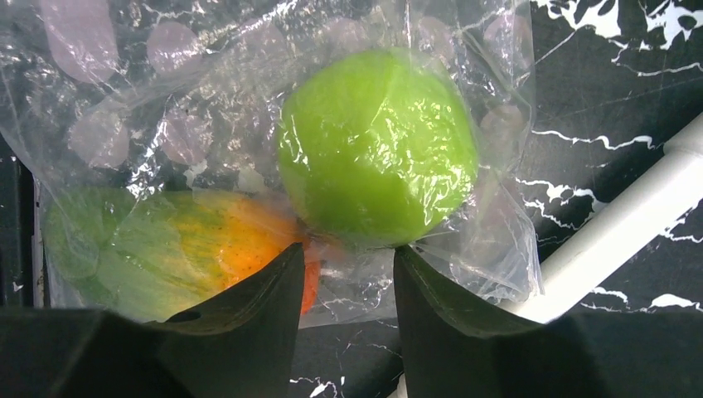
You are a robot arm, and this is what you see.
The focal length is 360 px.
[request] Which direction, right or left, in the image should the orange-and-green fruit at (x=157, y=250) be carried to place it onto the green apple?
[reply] Right.
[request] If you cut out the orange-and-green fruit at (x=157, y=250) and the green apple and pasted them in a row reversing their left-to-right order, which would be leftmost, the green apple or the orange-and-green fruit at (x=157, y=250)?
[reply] The green apple.
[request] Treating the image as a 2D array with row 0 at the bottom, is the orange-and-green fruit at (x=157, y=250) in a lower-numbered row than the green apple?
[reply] Yes.
